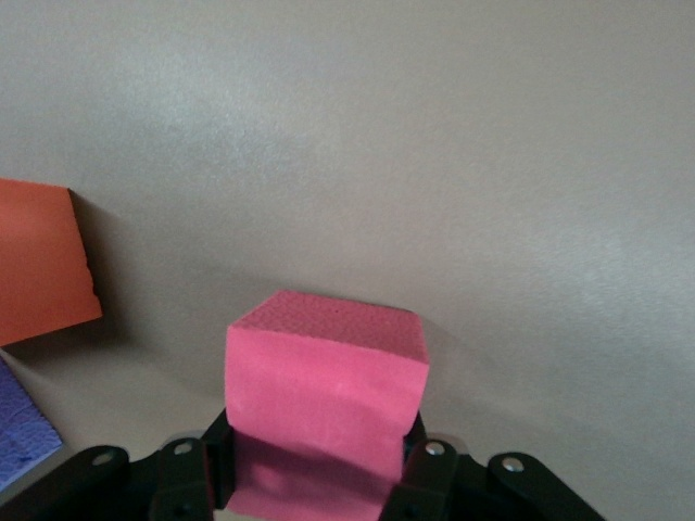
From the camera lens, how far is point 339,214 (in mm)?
177

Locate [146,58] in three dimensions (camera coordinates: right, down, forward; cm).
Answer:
(-8.8, -8.9, 17.8)

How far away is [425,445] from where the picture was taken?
0.387 feet

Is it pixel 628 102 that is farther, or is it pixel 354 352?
pixel 628 102

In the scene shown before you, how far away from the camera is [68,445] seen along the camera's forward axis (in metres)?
0.20

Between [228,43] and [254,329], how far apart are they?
125 mm

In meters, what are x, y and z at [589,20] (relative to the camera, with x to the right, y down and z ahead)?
(0.091, -0.094, 0.160)

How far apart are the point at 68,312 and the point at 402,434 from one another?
14.6 cm

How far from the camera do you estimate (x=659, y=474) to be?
0.17 metres

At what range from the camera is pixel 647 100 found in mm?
161

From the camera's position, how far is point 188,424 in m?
0.19

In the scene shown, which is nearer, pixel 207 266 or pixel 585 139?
pixel 585 139

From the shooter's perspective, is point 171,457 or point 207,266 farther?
point 207,266

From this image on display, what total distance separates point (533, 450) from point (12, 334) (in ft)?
0.68

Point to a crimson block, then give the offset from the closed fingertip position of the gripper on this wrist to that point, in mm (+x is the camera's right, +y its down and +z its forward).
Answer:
[326, 395], offset (3, -25, -44)

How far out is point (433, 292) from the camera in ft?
0.58

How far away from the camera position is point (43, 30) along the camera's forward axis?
7.15 inches

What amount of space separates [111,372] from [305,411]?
0.12 metres
